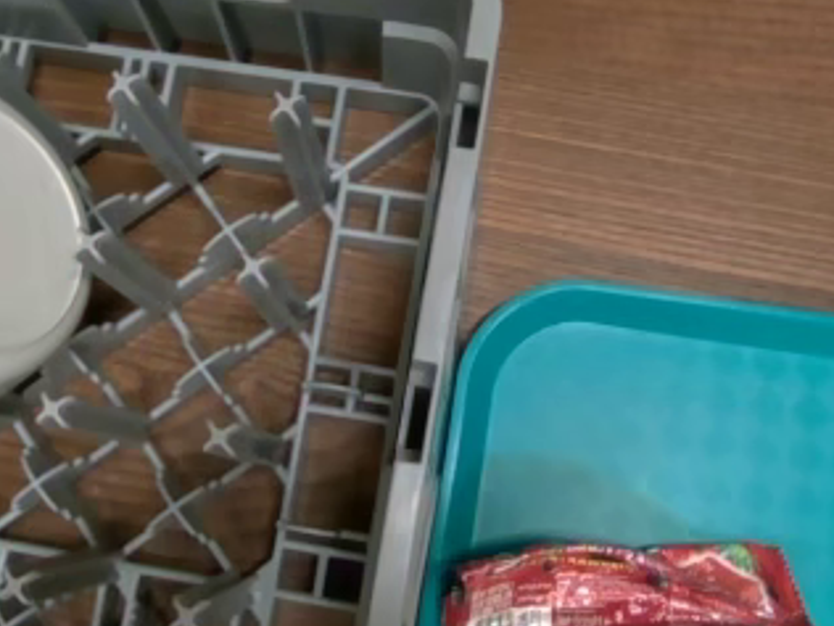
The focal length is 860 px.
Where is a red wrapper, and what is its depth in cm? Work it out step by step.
Position in the image: (542, 600)
Edges: (445, 616), (792, 580)
Size in pixels = √((792 - 445)² + (616 - 580)²) = 349 px
Real size ≈ 13.3 cm
Depth = focal length × real size / size in pixels = 860 × 13.3 / 349 = 32.8 cm
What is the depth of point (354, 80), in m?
0.348
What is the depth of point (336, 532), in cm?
32.8
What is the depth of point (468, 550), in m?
0.336
